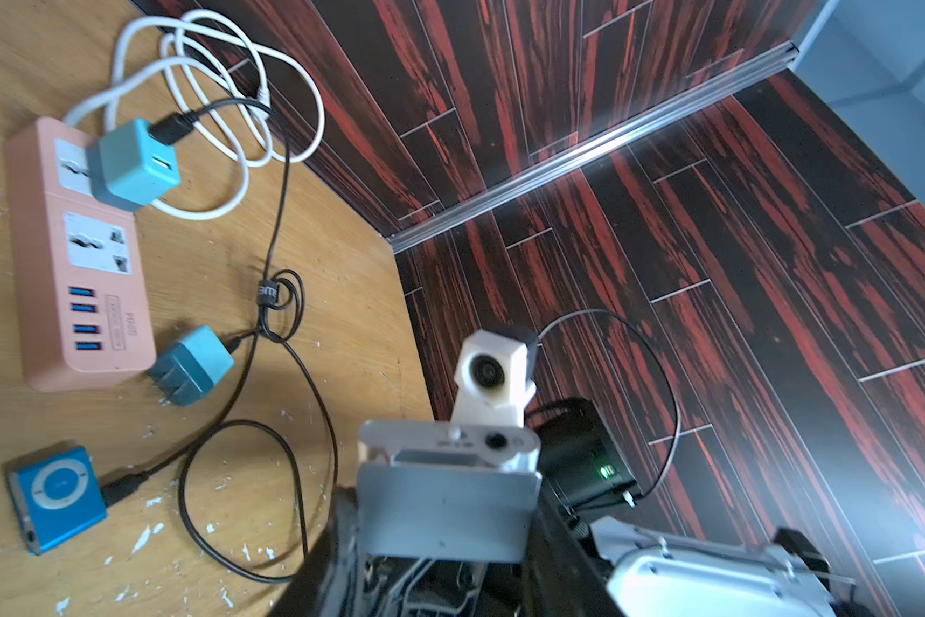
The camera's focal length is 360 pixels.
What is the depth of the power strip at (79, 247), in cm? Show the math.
Real size ≈ 16.0 cm
Edge pixels: (69, 126), (91, 387)
Size in pixels = sqrt((91 - 69)^2 + (387 - 126)^2) = 262 px
Depth = focal length * real size / size in pixels = 360 * 16.0 / 262 = 22.0 cm
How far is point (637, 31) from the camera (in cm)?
60.7
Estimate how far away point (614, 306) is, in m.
0.74
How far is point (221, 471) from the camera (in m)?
0.28
